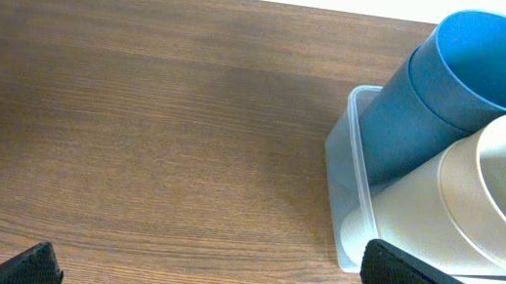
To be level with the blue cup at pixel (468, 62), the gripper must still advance 190 mm.
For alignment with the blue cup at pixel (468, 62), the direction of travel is right.
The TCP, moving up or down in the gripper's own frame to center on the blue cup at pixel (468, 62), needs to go 21 mm up.
